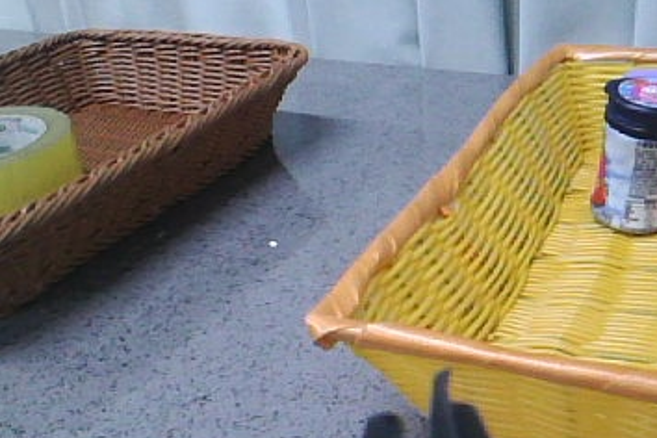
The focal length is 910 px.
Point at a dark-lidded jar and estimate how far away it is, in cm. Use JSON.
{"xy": [650, 112], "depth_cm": 48.1}
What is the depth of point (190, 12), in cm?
95.0
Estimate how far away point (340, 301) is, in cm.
34.7
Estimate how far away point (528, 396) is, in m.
0.314
